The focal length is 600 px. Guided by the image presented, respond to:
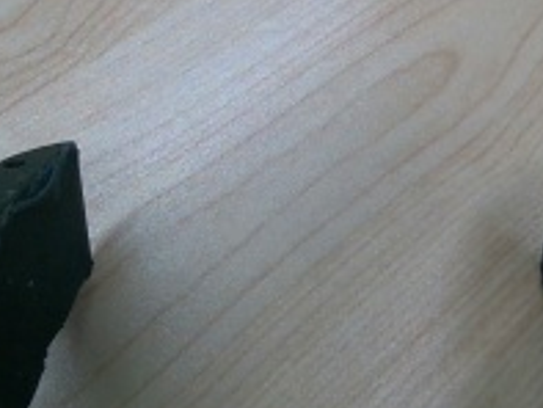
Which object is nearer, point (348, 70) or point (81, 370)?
point (81, 370)

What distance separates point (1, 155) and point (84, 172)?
16mm

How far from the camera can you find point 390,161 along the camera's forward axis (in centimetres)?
10.9

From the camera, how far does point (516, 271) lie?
10.1 centimetres

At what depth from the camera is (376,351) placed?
0.313ft

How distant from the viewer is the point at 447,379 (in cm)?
9.4

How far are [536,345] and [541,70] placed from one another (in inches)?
2.15

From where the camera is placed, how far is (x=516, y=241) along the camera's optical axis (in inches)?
4.04

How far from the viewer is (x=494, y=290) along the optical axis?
0.10m

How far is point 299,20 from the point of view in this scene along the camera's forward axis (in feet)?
0.40

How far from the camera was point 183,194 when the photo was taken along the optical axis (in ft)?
0.35

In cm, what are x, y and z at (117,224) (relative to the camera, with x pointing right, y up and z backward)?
(-2.7, -0.4, -10.4)

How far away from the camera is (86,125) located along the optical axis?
0.365 feet

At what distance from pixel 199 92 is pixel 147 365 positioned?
0.168 feet

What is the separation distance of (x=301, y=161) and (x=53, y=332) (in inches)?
2.01

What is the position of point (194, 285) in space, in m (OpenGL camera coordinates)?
(-0.013, -0.013, -0.099)

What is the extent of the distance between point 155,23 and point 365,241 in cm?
6.1

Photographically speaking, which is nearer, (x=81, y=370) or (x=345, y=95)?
(x=81, y=370)

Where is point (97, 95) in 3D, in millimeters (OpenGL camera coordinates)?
(-33, 21, -114)
